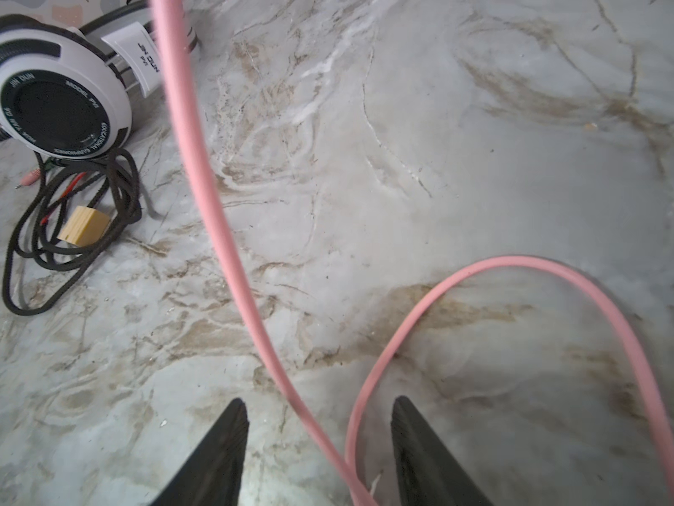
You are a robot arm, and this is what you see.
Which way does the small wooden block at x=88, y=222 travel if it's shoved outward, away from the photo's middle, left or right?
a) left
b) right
a
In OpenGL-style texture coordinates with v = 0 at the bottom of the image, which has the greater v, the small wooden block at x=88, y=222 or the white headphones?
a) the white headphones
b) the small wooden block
a
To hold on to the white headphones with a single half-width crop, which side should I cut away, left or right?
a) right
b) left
a
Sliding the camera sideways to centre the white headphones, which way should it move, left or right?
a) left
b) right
a
